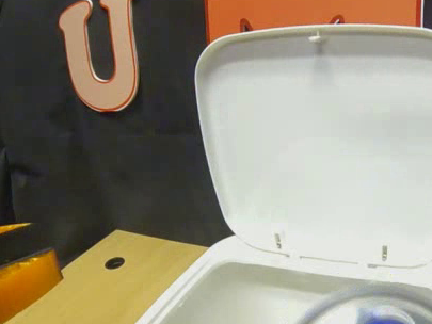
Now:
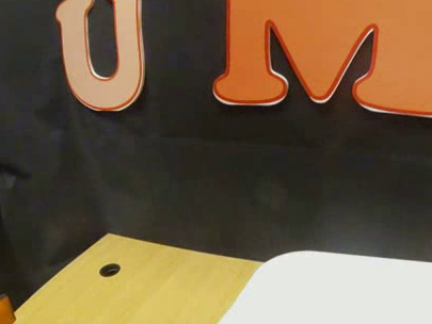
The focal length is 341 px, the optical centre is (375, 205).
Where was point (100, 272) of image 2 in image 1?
[106, 265]
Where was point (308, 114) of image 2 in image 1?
hidden
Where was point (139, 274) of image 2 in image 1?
[142, 267]
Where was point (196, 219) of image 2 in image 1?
[195, 213]
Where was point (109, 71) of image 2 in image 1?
[108, 74]
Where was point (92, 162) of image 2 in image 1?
[98, 161]
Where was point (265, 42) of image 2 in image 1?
hidden
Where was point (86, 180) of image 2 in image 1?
[94, 179]
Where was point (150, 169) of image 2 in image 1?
[151, 167]
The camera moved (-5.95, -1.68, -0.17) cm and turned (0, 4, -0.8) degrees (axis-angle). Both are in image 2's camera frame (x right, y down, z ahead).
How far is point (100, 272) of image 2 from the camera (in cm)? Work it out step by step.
Same point in image 1: (106, 265)
Lens distortion: too large to triangulate
Depth by eye: about 56.6 cm
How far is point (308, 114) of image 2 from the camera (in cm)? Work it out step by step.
Same point in image 1: hidden, so can't triangulate
Depth by eye: about 43.6 cm
